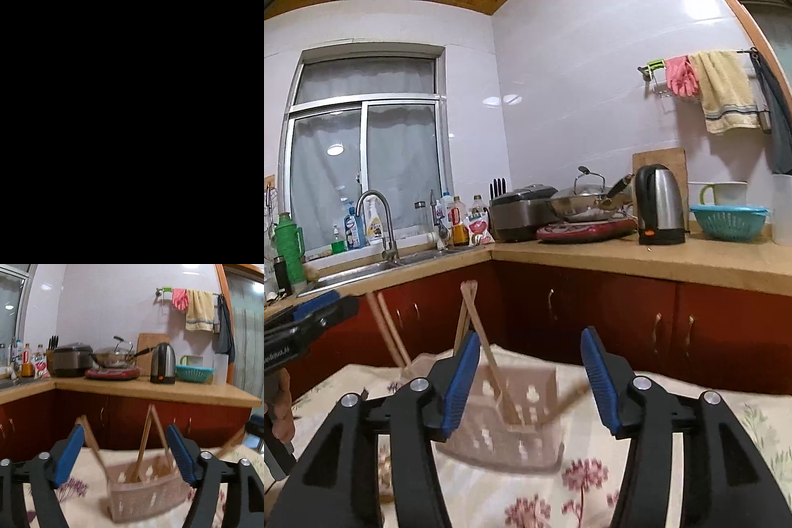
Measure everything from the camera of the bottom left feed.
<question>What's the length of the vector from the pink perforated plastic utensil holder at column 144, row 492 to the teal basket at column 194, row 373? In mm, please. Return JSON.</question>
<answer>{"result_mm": 794}</answer>
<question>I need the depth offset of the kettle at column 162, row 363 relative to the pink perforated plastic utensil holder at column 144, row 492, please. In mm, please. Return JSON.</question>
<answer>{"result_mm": 548}</answer>
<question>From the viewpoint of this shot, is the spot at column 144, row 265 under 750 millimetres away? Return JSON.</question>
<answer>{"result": false}</answer>
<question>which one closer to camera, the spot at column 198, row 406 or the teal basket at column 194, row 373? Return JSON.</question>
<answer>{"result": "spot at column 198, row 406"}</answer>
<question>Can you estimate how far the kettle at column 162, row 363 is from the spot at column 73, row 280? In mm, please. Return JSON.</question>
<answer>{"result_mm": 1460}</answer>
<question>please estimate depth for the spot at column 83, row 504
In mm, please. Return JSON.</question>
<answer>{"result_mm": 258}</answer>
